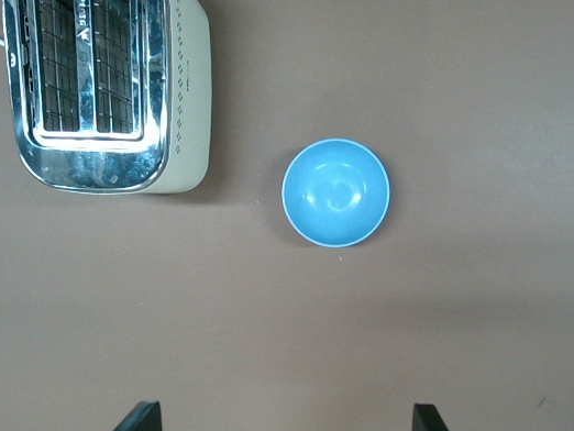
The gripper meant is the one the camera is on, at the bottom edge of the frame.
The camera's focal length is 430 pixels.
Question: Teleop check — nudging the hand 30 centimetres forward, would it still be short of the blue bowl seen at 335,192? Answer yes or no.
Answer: Yes.

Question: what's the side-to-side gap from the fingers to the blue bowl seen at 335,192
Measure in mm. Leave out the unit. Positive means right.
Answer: 40

